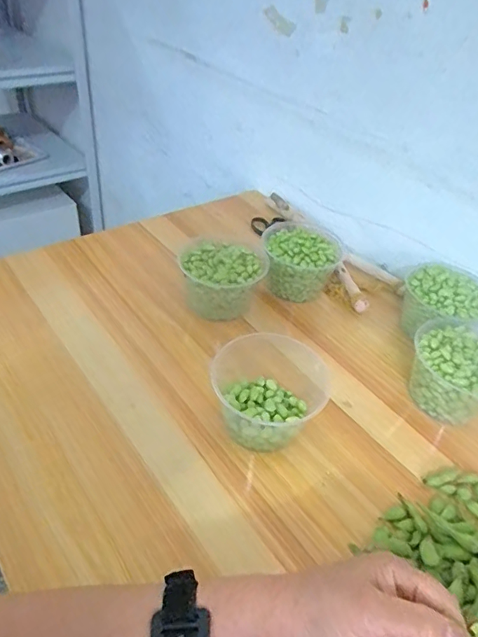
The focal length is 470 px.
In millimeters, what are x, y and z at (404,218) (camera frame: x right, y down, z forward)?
(239, -146, 678)

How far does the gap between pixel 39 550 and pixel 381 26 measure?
0.696 metres

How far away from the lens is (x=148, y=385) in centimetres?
52.2

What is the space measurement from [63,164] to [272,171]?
2.600ft

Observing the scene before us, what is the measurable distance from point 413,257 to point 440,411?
0.270 m

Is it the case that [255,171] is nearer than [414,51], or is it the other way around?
[414,51]

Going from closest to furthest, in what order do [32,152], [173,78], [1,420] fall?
[1,420] < [173,78] < [32,152]

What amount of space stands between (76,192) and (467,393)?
4.329 feet

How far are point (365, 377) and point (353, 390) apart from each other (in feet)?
0.276

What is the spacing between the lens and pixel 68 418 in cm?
48.1

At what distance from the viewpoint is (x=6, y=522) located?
0.397 metres

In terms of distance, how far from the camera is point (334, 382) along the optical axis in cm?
52.4

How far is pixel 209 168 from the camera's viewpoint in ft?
3.377

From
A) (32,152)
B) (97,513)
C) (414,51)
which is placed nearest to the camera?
(97,513)

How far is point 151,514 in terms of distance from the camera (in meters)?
0.422

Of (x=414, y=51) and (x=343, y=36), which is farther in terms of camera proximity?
(x=343, y=36)

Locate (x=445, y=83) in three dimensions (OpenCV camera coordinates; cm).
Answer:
(24.6, -28.1, 55.9)

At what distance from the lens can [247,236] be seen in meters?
0.791

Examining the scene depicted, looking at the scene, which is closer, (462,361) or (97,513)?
(97,513)

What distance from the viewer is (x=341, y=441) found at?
0.477 metres

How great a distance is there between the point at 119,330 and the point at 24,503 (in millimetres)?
221

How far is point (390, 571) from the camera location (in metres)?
0.296

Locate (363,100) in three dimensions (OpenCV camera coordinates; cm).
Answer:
(17.6, -30.9, 66.4)
